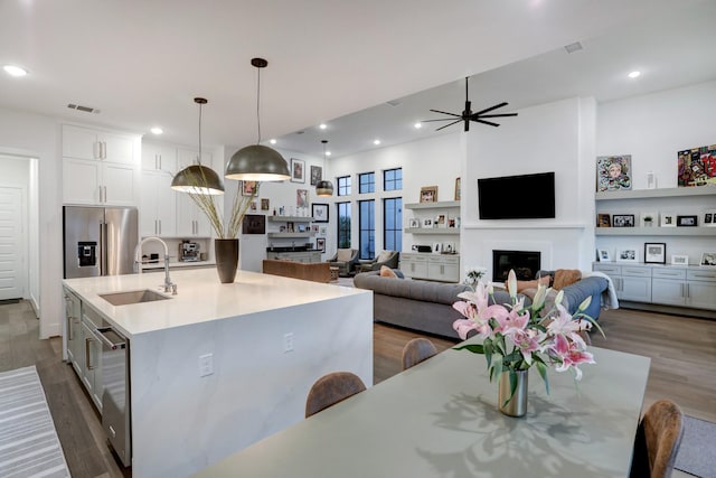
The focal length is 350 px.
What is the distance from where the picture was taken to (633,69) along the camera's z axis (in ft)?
16.7

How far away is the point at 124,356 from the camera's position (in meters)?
1.80

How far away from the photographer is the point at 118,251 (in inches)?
203

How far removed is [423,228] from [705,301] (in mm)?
5030

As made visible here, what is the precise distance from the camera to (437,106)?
21.1ft

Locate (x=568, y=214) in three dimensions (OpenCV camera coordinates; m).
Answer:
(3.69, -0.43, 6.16)

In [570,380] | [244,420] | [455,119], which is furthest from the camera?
[455,119]

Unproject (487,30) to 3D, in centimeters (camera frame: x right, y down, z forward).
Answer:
(98, -158, 268)

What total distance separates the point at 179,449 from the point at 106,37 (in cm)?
301

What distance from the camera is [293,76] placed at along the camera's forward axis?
345cm

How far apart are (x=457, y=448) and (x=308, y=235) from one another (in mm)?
9060

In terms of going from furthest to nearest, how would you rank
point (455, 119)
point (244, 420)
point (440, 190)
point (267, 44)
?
point (440, 190), point (455, 119), point (267, 44), point (244, 420)

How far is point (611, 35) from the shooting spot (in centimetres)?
412

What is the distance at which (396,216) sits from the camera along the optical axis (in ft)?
32.2

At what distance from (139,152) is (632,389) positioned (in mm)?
6324

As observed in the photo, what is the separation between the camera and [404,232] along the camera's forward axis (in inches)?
359

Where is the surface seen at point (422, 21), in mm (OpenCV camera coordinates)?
(466, -1572, 2553)

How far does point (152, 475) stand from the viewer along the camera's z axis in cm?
176

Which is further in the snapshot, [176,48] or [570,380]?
[176,48]

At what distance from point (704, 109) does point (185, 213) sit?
8707 mm

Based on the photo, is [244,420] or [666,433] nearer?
[666,433]

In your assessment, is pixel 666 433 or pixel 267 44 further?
pixel 267 44

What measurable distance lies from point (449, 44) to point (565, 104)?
436cm
